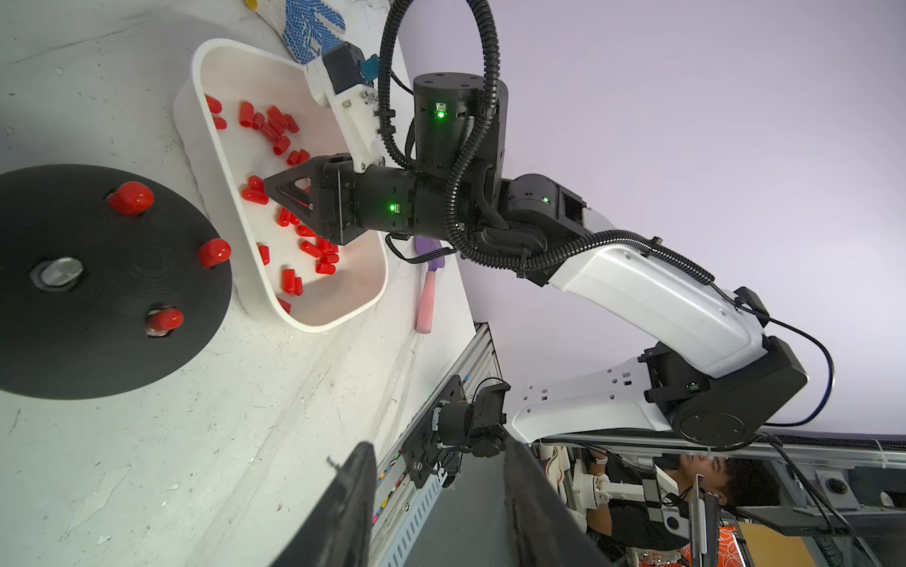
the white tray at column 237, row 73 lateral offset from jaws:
Left by 19.7cm
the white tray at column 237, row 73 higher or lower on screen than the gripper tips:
Higher
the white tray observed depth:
30.1cm
